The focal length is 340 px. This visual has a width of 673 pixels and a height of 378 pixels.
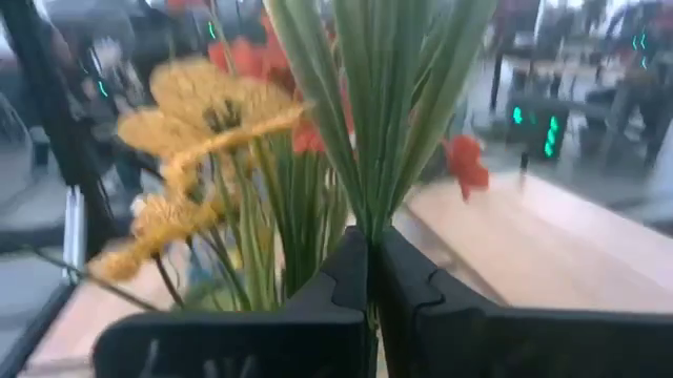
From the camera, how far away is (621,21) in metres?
2.940

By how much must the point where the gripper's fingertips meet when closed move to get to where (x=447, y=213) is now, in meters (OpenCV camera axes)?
(0.111, 0.009, 0.262)

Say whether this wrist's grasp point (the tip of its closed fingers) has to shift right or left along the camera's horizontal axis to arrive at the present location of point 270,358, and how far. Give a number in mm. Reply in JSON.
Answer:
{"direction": "left", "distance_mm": 17}

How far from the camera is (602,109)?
2995 millimetres

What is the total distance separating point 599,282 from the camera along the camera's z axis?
0.258 m

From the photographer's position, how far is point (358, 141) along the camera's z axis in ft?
0.332

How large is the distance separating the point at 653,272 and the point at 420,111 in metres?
0.296

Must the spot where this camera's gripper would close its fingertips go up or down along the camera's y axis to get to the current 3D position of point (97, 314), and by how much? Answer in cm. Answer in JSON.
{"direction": "down", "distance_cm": 15.0}

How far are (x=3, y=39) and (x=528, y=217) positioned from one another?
28.69 inches

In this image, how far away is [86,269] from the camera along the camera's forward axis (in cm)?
54.5

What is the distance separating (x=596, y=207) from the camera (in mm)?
369

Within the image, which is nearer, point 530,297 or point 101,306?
point 530,297

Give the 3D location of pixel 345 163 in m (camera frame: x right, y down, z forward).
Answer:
(0.003, -0.008, 0.103)

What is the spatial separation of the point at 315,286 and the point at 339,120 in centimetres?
5.3

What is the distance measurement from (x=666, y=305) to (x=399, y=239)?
26.7 centimetres

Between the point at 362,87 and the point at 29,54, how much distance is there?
624 millimetres

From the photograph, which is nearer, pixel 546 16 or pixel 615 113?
pixel 615 113

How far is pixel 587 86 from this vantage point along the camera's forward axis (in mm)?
3079

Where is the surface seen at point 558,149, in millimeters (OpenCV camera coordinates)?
(2182, -385, 3284)

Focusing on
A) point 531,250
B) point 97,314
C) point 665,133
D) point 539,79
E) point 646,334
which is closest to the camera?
point 646,334

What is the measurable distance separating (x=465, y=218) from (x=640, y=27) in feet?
12.442

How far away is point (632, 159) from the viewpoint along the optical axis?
285.4cm

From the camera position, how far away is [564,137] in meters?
3.224

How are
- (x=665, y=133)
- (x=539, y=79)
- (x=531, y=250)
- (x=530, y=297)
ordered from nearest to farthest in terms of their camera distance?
(x=530, y=297), (x=531, y=250), (x=665, y=133), (x=539, y=79)

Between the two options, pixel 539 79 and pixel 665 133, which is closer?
pixel 665 133

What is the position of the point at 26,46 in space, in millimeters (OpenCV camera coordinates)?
(-451, -207, 486)

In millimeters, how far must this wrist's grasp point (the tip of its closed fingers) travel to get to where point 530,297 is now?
202
